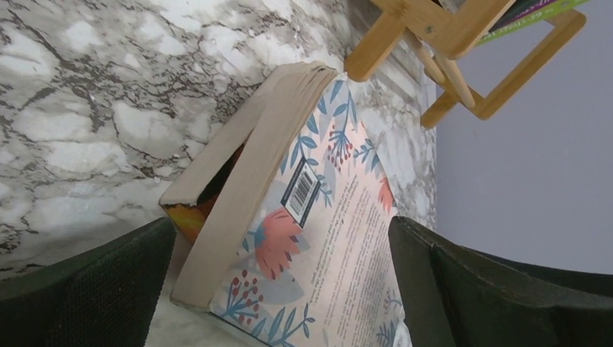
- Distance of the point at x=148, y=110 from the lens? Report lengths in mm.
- 174 millimetres
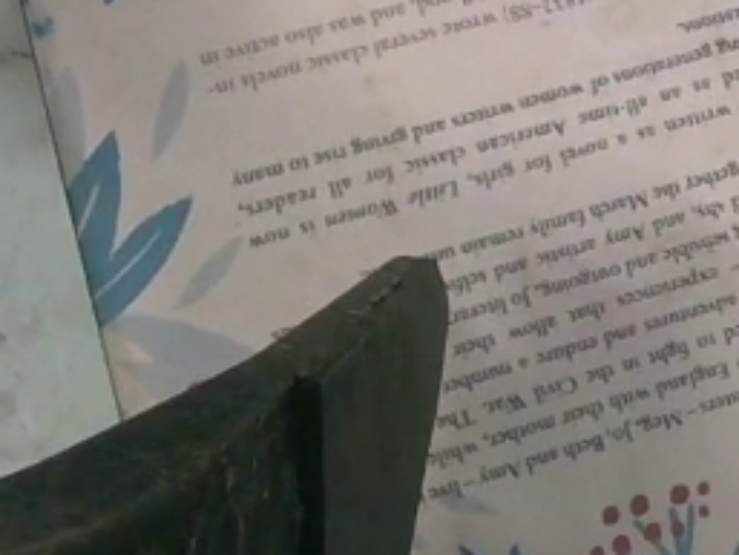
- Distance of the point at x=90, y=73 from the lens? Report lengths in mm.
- 193 millimetres
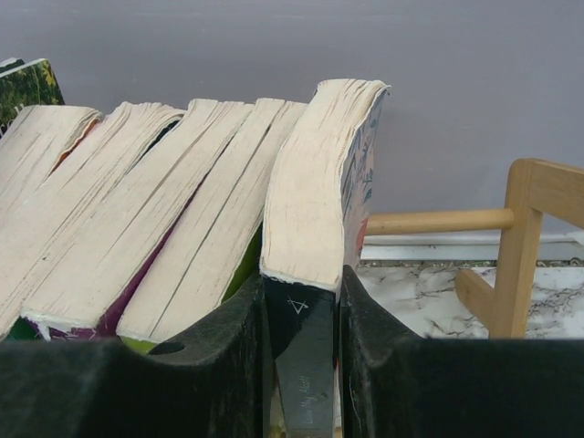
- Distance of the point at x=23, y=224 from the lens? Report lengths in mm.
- 136 millimetres
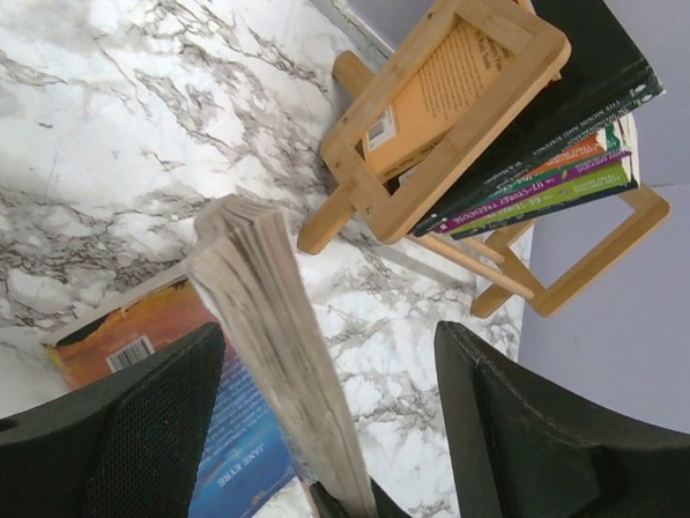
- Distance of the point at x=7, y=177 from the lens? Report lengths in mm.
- 314 millimetres
